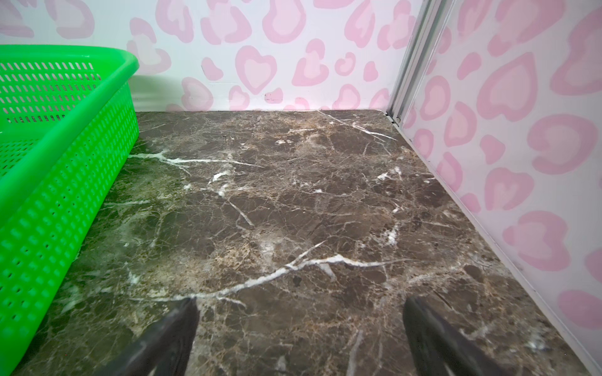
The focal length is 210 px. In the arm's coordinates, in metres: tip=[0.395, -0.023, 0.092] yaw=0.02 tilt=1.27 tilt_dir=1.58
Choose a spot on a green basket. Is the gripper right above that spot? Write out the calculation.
Green basket: pixel (67, 116)
Going straight down, the gripper lands at: (293, 352)
Error right in the picture ≈ -0.177 m
Error up in the picture ≈ 0.122 m
Picture right, in the arm's axes = (cos(yaw), sin(yaw)) = (cos(0.02), sin(0.02)) = (1.000, 0.020)
Picture up, in the arm's axes = (-sin(yaw), cos(yaw)) = (-0.020, 1.000)
Move = error right · picture right + error up · picture up = -0.177 · (1.000, 0.020) + 0.122 · (-0.020, 1.000) = (-0.179, 0.118) m
Target = tip + move = (0.395, -0.023) + (-0.179, 0.118) = (0.216, 0.095) m
Distance to move = √((-0.179)² + 0.118²) = 0.214 m
Lined up (within 0.02 m)? 0.214 ≥ 0.02, so no
